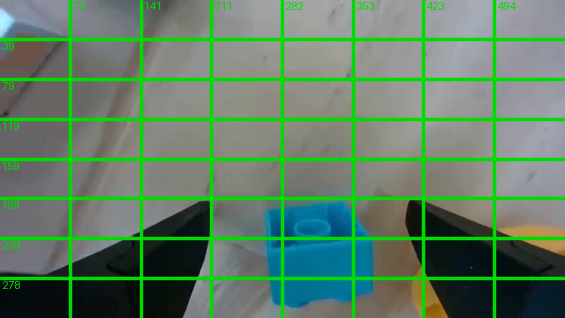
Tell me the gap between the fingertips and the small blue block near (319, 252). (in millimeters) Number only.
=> 27
